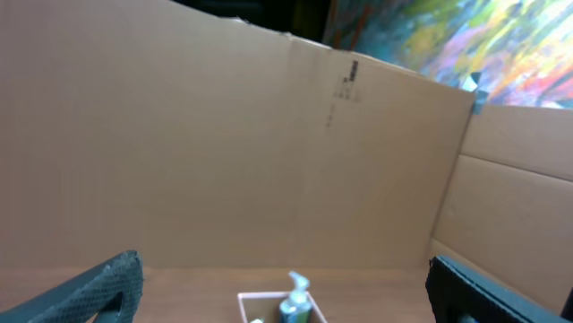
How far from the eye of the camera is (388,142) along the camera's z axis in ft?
3.477

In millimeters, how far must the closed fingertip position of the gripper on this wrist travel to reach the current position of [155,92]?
777

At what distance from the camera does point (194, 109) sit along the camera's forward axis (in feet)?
2.632

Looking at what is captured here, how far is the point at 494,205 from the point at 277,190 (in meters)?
0.780

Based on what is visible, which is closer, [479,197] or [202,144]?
[202,144]

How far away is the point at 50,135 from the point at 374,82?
36.86 inches

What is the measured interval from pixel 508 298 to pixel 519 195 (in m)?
1.152

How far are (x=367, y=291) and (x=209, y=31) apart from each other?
3.164ft

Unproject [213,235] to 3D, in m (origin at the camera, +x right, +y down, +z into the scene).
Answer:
(-0.234, 0.231, 0.923)

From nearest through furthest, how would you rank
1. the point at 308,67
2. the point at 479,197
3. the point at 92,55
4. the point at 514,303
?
the point at 514,303, the point at 92,55, the point at 308,67, the point at 479,197

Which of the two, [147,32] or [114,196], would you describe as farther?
[114,196]

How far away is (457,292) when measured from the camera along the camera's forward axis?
0.261 ft

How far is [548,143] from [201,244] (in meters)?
1.136

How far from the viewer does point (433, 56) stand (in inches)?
60.20

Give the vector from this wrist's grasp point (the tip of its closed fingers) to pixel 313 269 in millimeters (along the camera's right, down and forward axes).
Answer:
(100, 365, 991)

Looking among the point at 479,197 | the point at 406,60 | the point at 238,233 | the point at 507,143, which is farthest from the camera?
the point at 406,60

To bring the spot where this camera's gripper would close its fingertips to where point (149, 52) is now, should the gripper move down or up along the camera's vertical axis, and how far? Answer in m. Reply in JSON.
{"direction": "up", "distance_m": 0.311}

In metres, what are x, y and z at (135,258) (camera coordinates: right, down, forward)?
(-0.048, 0.031, 0.092)

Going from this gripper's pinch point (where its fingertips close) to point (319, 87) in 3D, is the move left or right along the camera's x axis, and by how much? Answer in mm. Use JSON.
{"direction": "right", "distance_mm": 101}

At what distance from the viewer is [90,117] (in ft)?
2.372

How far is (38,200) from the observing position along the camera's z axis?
0.732 metres

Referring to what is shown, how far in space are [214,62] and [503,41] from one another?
116.3cm

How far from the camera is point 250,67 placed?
82.3 centimetres

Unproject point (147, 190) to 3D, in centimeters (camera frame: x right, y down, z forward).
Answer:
(-39.5, 7.8, 81.6)

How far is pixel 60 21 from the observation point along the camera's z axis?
65.4cm

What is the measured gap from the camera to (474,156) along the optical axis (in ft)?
3.709
